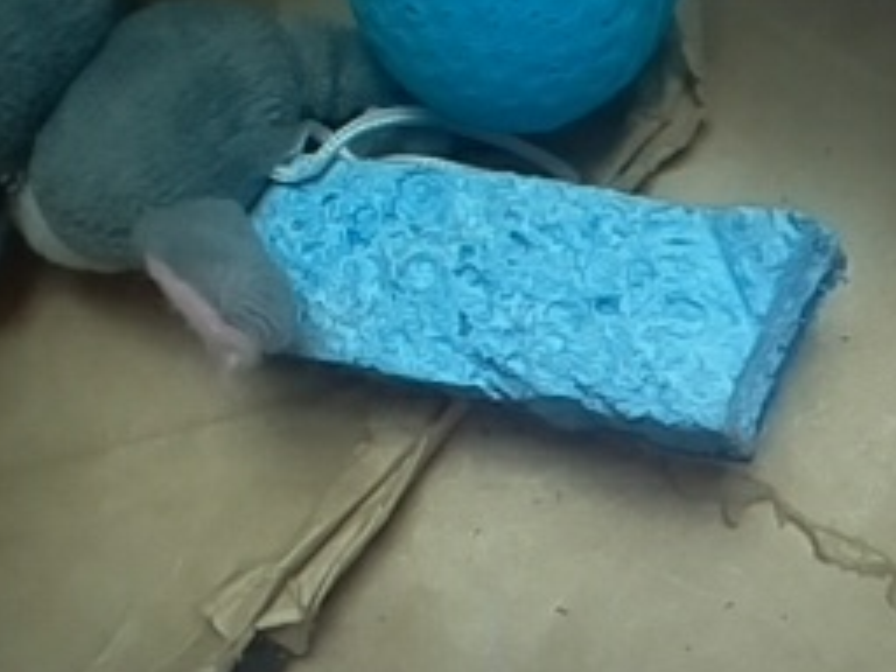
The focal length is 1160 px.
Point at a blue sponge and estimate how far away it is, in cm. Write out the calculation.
Pixel: (596, 309)
Endpoints: (524, 403), (556, 185)
Span in the image = sqrt((556 - 524)**2 + (403 - 185)**2) = 220 px
True span ~ 2.5 cm
Distance = focal length * true span / span in the image = 1160 * 2.5 / 220 = 13.2 cm
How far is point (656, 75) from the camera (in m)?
0.16
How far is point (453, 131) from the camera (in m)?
0.14
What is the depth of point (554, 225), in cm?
13.2
